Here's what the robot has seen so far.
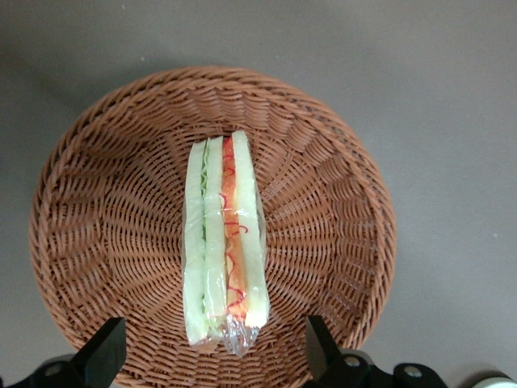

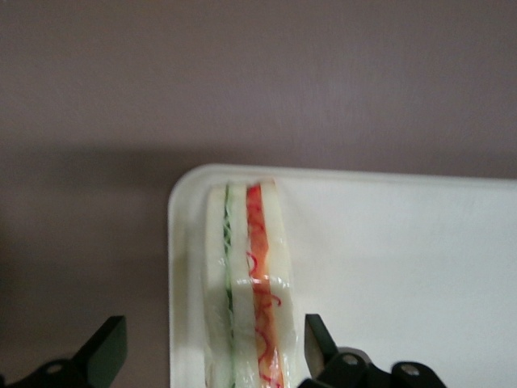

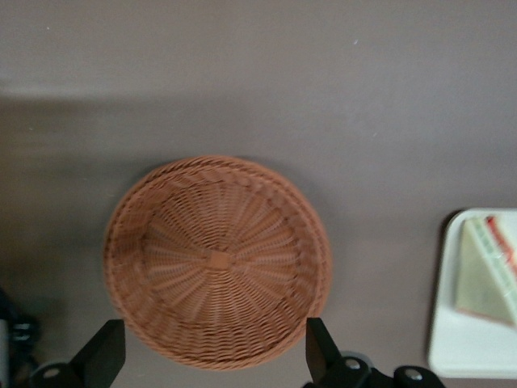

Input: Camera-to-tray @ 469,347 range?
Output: around 47.8 cm
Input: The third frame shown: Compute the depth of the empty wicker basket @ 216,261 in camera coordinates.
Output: around 44.0 cm
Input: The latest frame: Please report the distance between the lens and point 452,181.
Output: around 43.5 cm
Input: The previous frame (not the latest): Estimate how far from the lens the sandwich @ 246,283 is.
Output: around 17.0 cm
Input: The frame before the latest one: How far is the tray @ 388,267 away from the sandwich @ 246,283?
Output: around 13.9 cm
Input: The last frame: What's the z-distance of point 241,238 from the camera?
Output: around 43.3 cm
